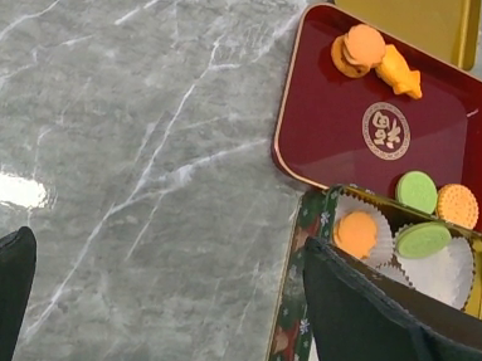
The vertical direction in the picture that takes the green cookie at (424, 240) to the tin at (287, 341) is down.
Which way the tin at (287, 341) moves to reach the fish-shaped cookie at (399, 73), left or right in the image: right.
Which way the green cookie at (424, 240) moves to reach the tin at (287, 341), left or right in the image: left.
